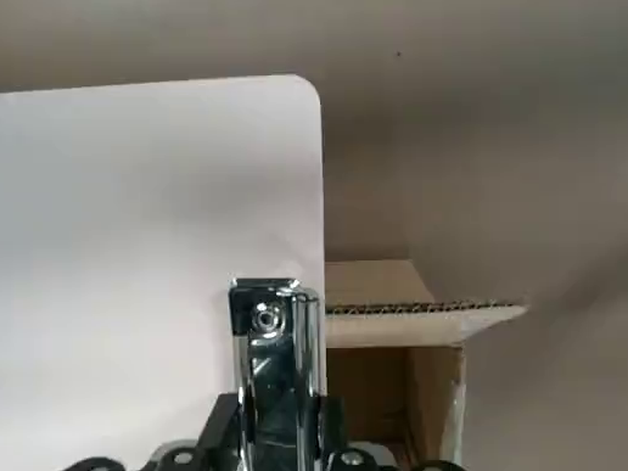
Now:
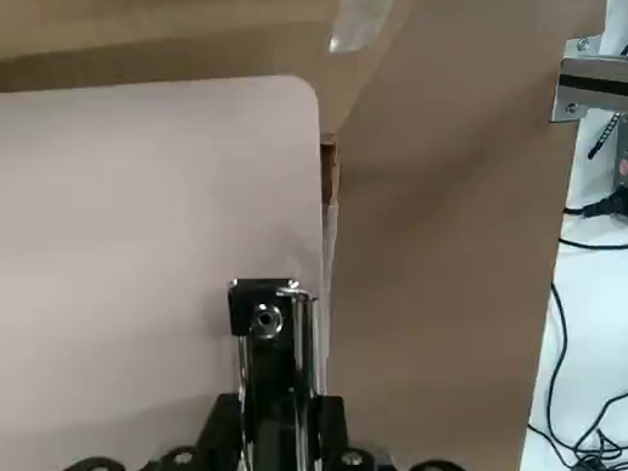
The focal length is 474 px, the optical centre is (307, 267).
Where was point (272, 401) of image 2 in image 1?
moved
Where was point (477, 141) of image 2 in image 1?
[587, 287]
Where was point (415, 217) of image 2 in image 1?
[533, 352]
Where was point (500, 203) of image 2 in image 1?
[617, 338]
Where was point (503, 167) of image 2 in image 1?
[615, 307]
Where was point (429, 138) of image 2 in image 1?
[541, 287]
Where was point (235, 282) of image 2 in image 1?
moved
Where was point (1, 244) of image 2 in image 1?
hidden
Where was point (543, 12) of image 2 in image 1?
out of view
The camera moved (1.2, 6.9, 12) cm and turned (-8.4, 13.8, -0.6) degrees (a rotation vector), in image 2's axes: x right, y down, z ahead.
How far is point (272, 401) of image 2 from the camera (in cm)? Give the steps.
Match in image 1: it moved, so can't triangulate
Depth by eye ≈ 14.0 cm
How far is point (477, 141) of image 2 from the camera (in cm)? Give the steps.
Match in image 1: (587, 287)
Lens distortion: small
With the camera's turn undone = (587, 287) rotated by (8.4, -13.8, 0.6) degrees = (451, 221)
Parallax in y = 221 − 141 = 80 px
Pixels from centre = 221 − 267 = -46 px
Depth = (focal length × move down − pixels from centre × move ahead) / parallax = (474 × 6.9 − (-46) × 12) / 80 = (3270.6 − (-552)) / 80 = 3822.6 / 80 = 47.8 cm
